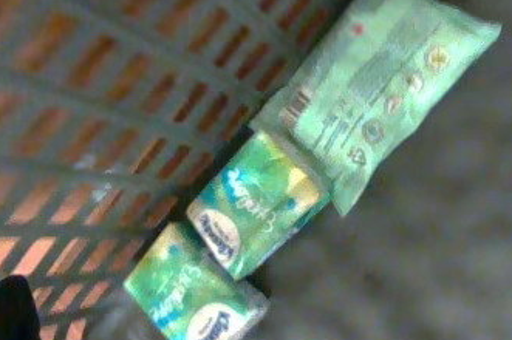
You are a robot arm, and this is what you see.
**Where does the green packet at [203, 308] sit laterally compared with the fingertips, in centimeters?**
4.9 centimeters to the left.

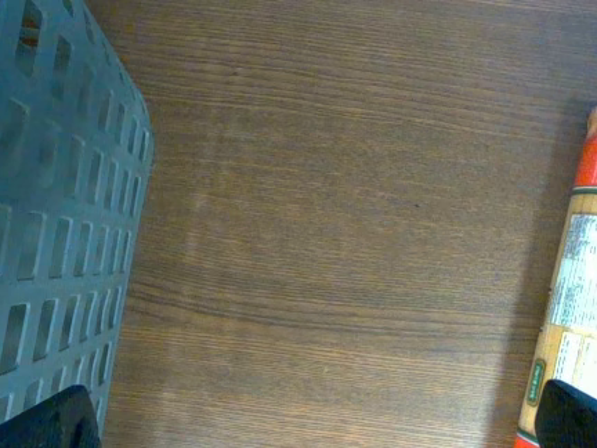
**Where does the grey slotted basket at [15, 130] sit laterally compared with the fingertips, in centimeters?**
12.0 centimeters to the left.

